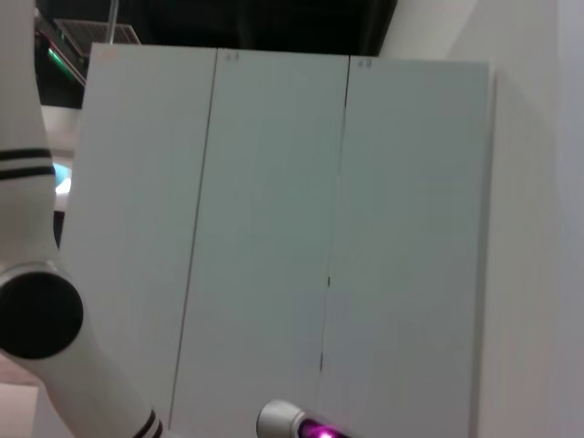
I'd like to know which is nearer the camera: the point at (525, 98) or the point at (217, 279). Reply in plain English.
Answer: It's the point at (525, 98).
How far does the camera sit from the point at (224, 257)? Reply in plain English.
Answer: About 4.1 ft.
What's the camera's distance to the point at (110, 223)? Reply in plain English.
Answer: Somewhere near 4.1 ft.
